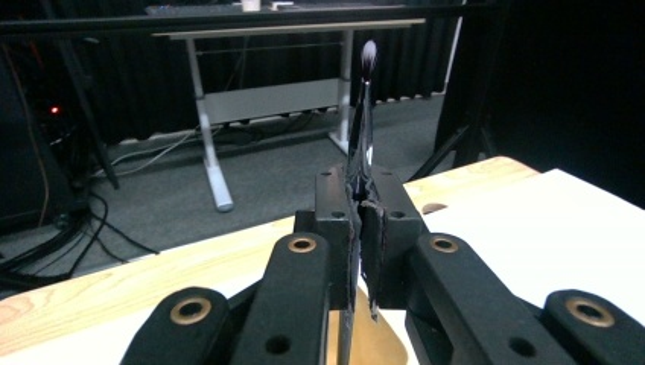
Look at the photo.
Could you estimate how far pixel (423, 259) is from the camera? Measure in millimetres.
69 millimetres
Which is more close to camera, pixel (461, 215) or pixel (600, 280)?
pixel (600, 280)
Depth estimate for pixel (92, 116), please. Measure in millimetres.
1192 millimetres
